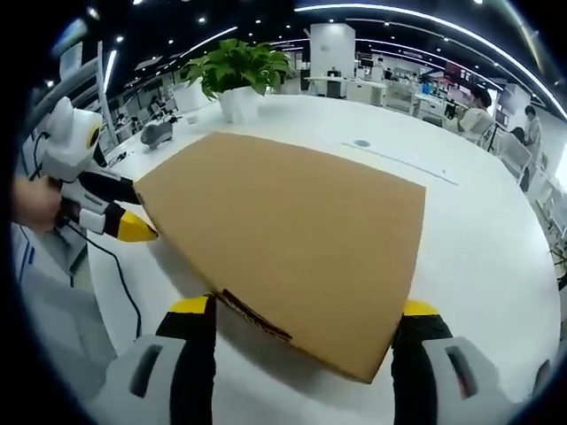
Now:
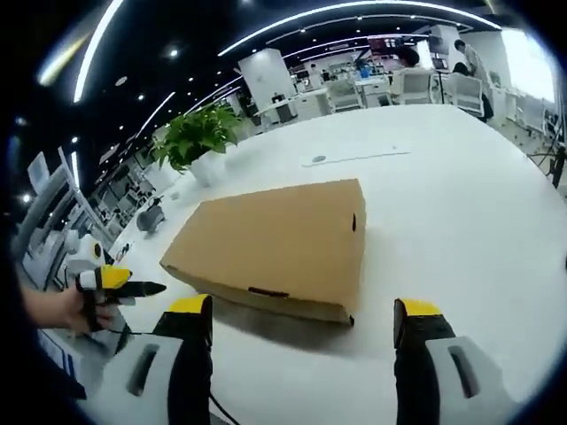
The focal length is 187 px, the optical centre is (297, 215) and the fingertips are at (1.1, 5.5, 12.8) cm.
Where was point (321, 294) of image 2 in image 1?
[333, 355]
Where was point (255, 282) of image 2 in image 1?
[239, 284]
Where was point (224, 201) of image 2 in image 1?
[241, 138]
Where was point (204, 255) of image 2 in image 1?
[182, 198]
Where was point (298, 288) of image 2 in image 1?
[302, 328]
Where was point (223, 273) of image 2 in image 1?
[195, 240]
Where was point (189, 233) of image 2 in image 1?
[180, 160]
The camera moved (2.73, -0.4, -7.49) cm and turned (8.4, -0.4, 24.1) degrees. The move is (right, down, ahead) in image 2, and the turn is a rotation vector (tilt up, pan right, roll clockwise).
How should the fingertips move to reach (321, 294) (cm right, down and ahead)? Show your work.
Match in image 1: (333, 355)
Lens distortion: too large to triangulate
Estimated depth ≈ 12.4 cm
Right of the camera ≈ 1.7 cm
Down from the camera ≈ 5.6 cm
From the fingertips = (right, down, depth) - fingertips = (1.7, 5.6, 12.4) - (1.1, 5.5, 12.8) = (0.6, 0.1, -0.4) cm
Between the fingers? yes
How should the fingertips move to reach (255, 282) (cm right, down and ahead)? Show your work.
Match in image 1: (239, 284)
Lens distortion: small
With the camera's turn undone = (239, 284) rotated by (-8.4, 0.4, -24.1) degrees = (278, 336)
Disparity in y = 336 - 282 = 54 px
Pixels from centre = 336 - 215 = 121 px
Depth = (focal length × move down - pixels from centre × move ahead) / disparity = (187 × (-0.4) - 121 × (-7.49)) / 54 = (-74.8 - (-906.29)) / 54 = 831.49 / 54 = 15.4 cm
Right of the camera ≈ -3.7 cm
Down from the camera ≈ 5.8 cm
From the fingertips = (right, down, depth) - fingertips = (-3.7, 5.8, 15.4) - (1.1, 5.5, 12.8) = (-4.8, 0.3, 2.6) cm
Between the fingers? no
